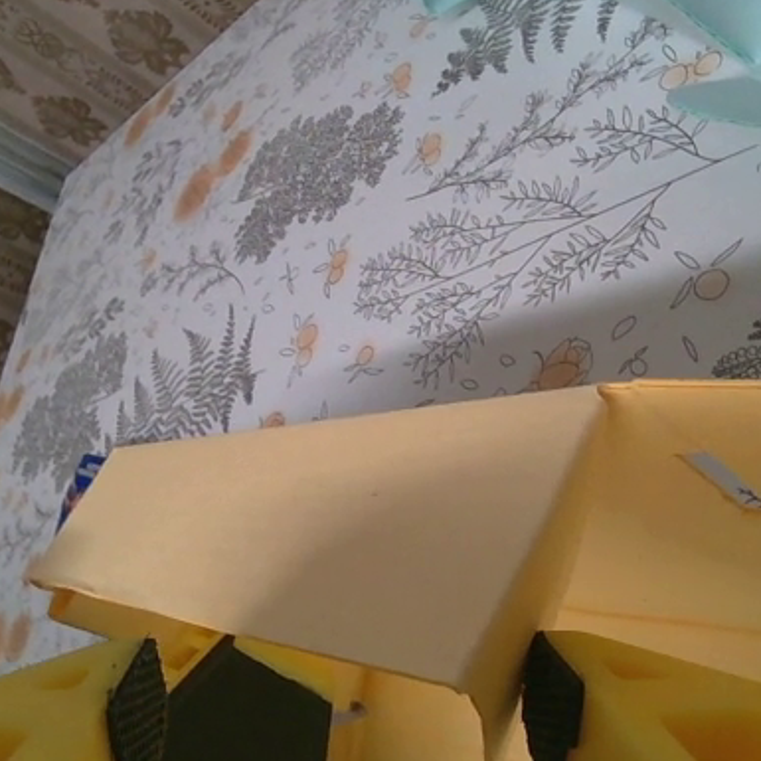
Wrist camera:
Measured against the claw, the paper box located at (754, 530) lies right.
